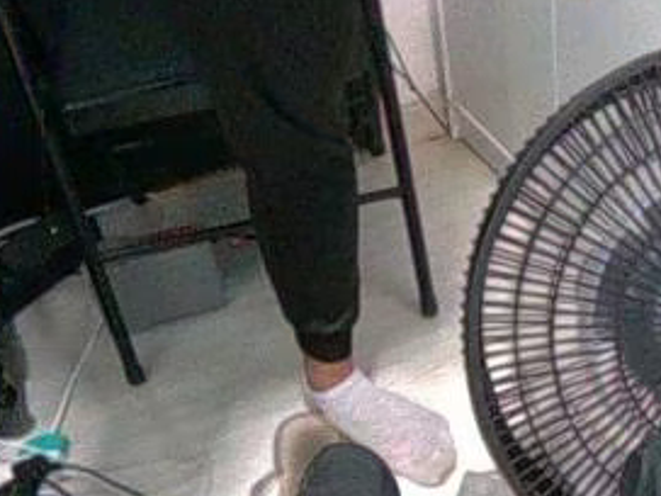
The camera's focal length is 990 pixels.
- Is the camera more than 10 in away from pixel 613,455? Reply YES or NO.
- YES.
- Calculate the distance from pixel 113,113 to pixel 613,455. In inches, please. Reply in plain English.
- The real-world distance between pixel 113,113 and pixel 613,455 is approximately 27.8 in.
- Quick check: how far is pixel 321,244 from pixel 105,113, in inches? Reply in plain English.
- The segment joining pixel 321,244 and pixel 105,113 has a length of 11.9 in.
